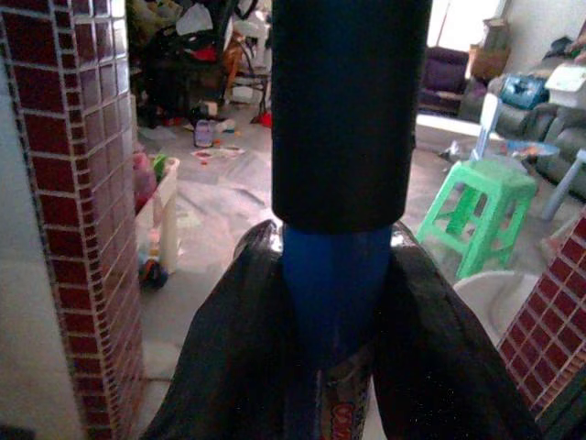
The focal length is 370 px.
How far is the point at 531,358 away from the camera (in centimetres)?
84.3

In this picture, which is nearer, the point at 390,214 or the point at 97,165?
the point at 390,214

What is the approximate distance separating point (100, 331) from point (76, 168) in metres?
0.278

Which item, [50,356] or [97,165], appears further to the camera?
[50,356]

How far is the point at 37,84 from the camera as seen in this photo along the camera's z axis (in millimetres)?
395

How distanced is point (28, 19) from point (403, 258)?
45.2 centimetres

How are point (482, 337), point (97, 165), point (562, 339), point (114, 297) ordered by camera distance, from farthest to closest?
1. point (562, 339)
2. point (114, 297)
3. point (97, 165)
4. point (482, 337)

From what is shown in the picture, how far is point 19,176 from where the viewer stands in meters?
0.451

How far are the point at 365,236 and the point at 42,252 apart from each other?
0.572 meters

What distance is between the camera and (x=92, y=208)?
48.5cm

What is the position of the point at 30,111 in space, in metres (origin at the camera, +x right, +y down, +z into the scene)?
(-0.288, -0.115, 0.410)

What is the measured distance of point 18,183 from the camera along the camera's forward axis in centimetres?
45.6

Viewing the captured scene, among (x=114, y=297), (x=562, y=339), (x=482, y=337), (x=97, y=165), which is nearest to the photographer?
(x=482, y=337)

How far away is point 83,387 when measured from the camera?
65.3 cm

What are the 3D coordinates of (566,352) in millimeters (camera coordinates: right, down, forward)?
(555, 276, 760)

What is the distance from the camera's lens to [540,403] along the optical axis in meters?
0.809

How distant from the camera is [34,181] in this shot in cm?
45.3

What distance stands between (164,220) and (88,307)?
662 millimetres

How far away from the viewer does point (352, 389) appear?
7.9cm

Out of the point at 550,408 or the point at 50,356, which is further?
the point at 550,408

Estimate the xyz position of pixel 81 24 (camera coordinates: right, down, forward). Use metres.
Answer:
(-0.227, -0.206, 0.402)

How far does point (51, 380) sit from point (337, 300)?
0.776 meters

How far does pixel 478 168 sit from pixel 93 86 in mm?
1440
